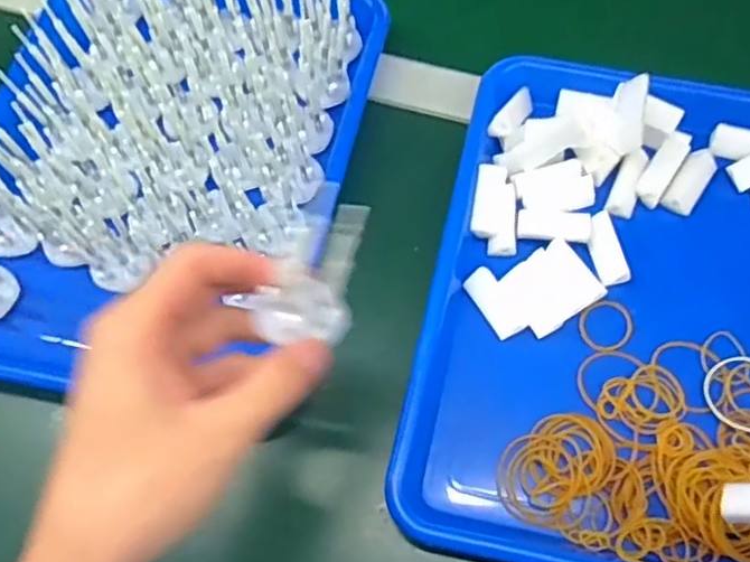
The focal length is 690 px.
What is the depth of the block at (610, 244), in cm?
43.5
